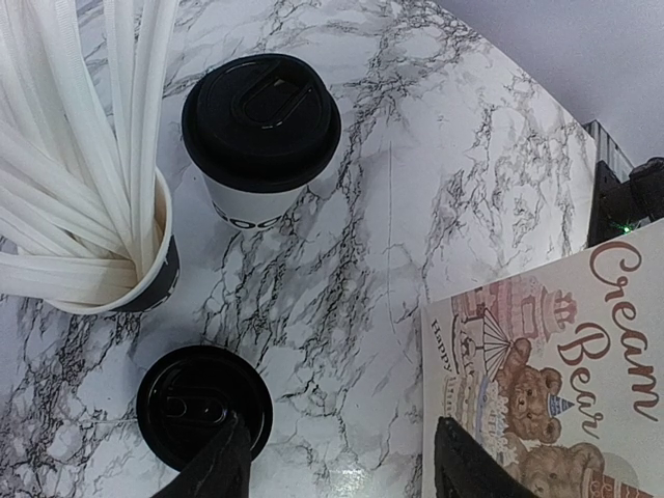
> Could you estimate how far the spot at [232, 442] is from the camera? Use cm. Answer in JSON.
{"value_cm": 7.9}
> I wonder if the spot at [40, 141] is further away from the camera than the spot at [301, 453]. Answer in JSON.
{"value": false}
> Tell me the distance between the camera and the spot at [101, 431]. Use cm. Answer in JSON.
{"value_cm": 19.8}
> need distance the spot at [198, 187] to the spot at [301, 453]
Use cm. Answer in JSON.
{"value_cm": 22.8}
> What's the camera's distance to the spot at [432, 270]? Use cm. Answer in JSON.
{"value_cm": 31.1}
> quick q: the spot at [365, 86] farther from cam than the spot at [198, 187]? Answer in JSON.
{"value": true}
